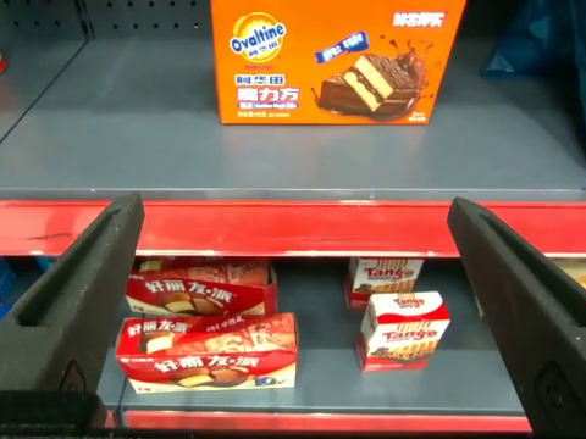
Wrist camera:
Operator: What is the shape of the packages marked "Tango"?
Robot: The packages marked "Tango" are box-shaped, with rectangular faces.
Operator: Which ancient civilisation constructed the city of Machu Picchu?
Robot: The Inca civilisation
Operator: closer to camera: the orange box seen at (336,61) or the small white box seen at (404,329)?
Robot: the orange box
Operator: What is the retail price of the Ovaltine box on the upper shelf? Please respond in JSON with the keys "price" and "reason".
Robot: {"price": null, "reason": "The price of the box cannot be determined from the photo."}
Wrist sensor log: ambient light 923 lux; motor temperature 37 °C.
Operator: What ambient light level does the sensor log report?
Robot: The sensor log reports an ambient light level of 923 lux.
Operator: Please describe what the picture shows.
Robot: The picture shows packaged snacks on two grey shelves with red edging, viewed between the dark jaws of a gripper.
